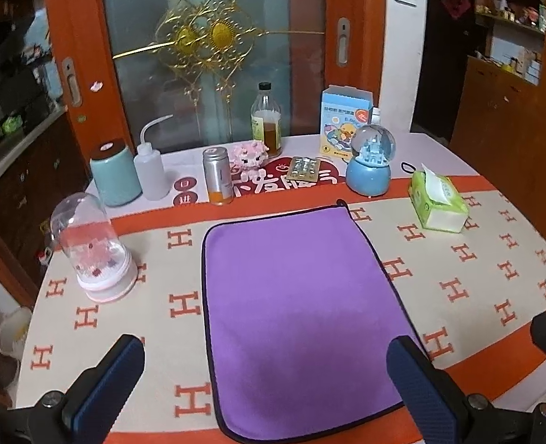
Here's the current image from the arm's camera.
Give the depth of the spot at pixel (257, 411) relative to the camera.
A. 285 mm
B. 114 mm
C. 180 mm
A
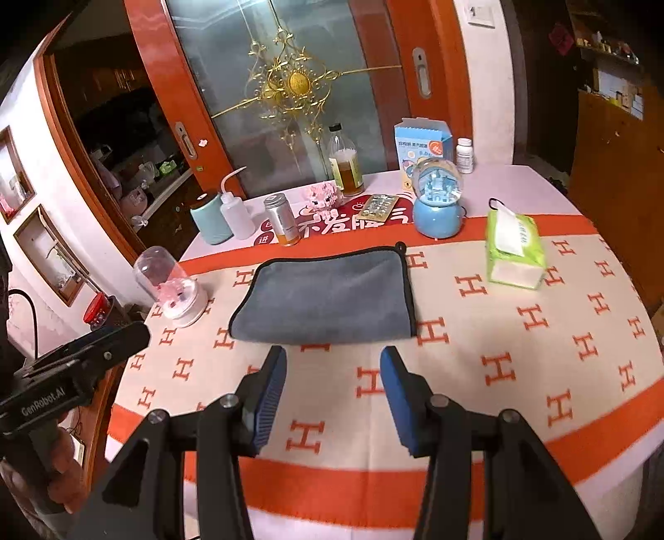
Give the depth of the spot at pixel (400, 158) relative to the camera.
A. 1600 mm
B. 941 mm
C. 554 mm
C
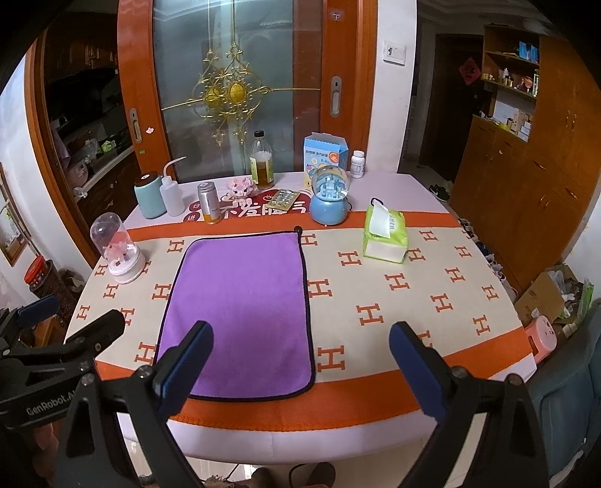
Give the depth of the spot at pixel (207, 305) relative to the camera.
A. 1838 mm
B. 419 mm
C. 686 mm
D. 1123 mm
B
